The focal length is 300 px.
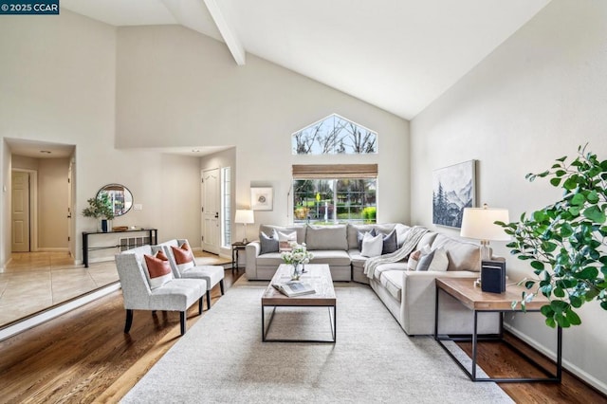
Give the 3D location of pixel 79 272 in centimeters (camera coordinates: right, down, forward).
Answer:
(-369, 116, 501)

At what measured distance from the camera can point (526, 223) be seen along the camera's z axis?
1.40 metres

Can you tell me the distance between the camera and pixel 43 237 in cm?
722

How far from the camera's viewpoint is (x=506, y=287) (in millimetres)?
2482

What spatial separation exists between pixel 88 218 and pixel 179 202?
178 cm

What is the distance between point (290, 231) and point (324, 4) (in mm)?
3351

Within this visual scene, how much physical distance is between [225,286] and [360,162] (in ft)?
10.7

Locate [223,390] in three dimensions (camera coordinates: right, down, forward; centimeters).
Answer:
(-53, 126, 203)

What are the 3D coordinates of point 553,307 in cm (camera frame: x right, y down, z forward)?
(90, 38, 110)

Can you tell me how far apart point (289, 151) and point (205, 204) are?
2.66m

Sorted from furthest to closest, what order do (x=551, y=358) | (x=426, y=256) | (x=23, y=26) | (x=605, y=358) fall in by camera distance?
(x=23, y=26)
(x=426, y=256)
(x=551, y=358)
(x=605, y=358)

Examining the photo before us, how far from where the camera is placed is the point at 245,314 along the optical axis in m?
3.35

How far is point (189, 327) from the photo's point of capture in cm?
303

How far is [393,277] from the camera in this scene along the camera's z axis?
338 centimetres

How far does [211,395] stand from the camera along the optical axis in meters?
1.97

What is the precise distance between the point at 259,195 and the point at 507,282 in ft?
13.4

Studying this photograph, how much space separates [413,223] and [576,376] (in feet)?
11.4

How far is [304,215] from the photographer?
5832mm

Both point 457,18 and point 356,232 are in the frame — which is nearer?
point 457,18

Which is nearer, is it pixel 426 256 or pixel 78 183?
pixel 426 256

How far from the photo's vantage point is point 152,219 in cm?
656

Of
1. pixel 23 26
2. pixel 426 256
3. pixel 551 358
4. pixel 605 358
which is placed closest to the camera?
pixel 605 358
